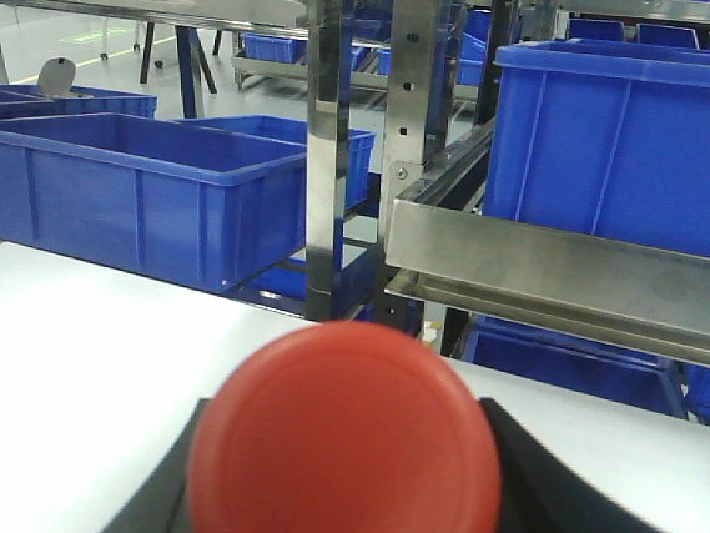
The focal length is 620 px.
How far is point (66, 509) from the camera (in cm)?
49.1
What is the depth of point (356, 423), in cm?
8.5
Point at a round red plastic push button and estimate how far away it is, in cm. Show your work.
Position in the image: (345, 462)
Endpoints: (190, 460), (497, 460)
Size in pixels = 497 - 190 = 307 px
Actual size ≈ 4.1 cm
Depth = focal length × actual size / size in pixels = 620 × 4.1 / 307 = 8.3 cm
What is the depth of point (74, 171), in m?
0.860
